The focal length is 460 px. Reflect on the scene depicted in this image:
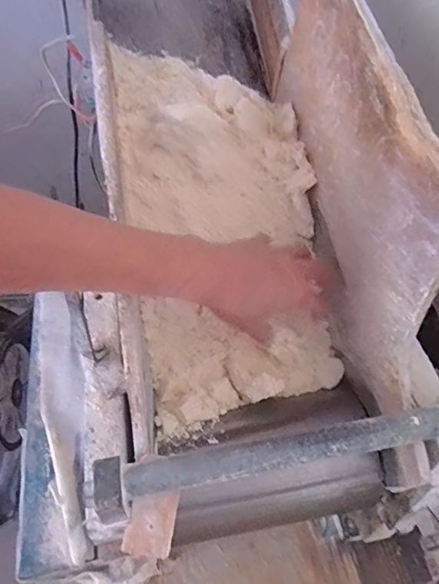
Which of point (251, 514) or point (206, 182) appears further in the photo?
point (206, 182)

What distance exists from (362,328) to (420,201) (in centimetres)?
15.9

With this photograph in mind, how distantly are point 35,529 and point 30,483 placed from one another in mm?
40

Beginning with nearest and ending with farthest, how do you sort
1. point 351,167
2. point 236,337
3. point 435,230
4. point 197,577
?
point 435,230 < point 351,167 < point 236,337 < point 197,577

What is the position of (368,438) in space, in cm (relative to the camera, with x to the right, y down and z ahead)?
(11.9, 11.8, 37.2)

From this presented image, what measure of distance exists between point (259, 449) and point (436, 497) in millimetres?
207

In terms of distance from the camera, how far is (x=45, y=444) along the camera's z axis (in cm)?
44.0

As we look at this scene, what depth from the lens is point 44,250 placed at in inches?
12.77

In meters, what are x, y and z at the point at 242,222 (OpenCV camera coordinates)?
(0.027, -0.083, 0.551)

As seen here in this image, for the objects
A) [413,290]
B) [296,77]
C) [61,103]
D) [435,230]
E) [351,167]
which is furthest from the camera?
[61,103]

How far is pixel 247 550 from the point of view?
753mm

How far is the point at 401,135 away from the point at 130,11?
23.07 inches

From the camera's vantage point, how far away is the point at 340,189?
0.496 meters

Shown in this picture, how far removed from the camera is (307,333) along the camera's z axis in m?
0.534

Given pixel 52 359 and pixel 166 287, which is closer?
pixel 166 287

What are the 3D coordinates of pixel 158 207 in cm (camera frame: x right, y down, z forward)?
(-7.0, -9.7, 53.2)

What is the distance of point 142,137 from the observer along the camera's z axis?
0.523 m

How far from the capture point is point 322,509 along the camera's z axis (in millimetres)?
485

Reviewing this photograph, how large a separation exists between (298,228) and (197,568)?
1.846 feet

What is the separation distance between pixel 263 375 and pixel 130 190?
256 mm

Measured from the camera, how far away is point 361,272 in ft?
1.540

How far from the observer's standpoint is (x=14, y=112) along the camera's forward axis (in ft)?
3.776

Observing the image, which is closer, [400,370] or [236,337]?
[400,370]
